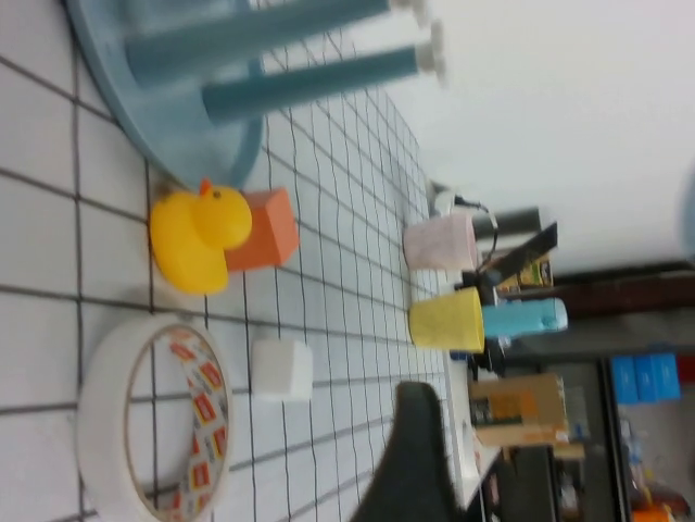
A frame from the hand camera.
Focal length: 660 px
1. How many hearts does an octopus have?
Three hearts
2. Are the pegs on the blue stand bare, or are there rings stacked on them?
The pegs are bare.
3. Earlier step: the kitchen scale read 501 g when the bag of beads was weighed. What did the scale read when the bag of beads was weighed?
The scale read 501 g.
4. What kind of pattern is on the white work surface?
It has a grid of dark lines.
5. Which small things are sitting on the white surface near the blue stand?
A yellow duck, an orange block, a white cube and a tape roll
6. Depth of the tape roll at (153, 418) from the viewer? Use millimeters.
299 mm.
